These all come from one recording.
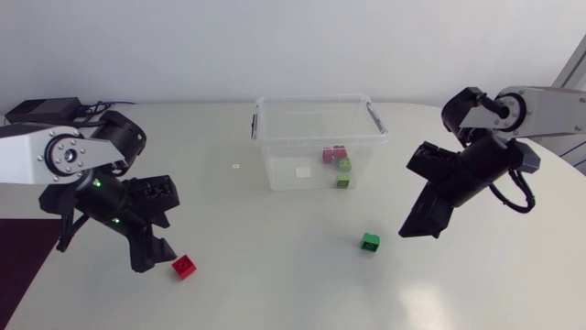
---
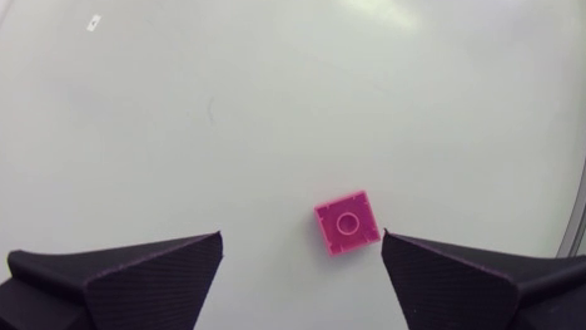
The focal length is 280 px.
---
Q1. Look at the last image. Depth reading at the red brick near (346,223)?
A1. around 0.164 metres

